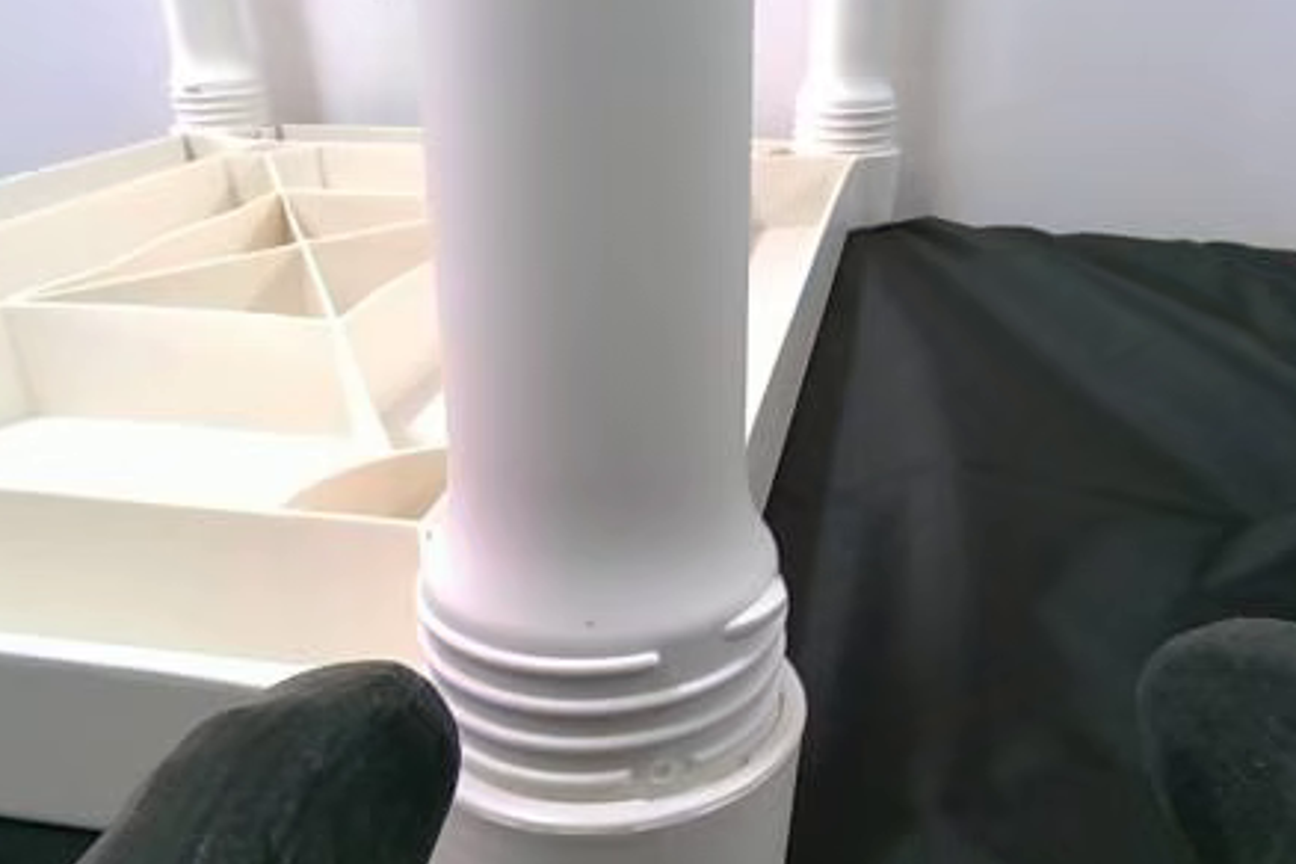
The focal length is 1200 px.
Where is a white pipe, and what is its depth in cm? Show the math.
Location: (217, 93)
Opposite edges: (165, 15), (241, 2)
Span in the image = sqrt((241 - 165)**2 + (15 - 2)**2) = 77 px
Actual span ~ 3.7 cm
Depth = focal length * actual span / span in the image = 1200 * 3.7 / 77 = 57.7 cm
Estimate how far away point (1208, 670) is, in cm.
9.0
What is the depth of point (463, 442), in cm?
15.2
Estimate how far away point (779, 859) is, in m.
0.186
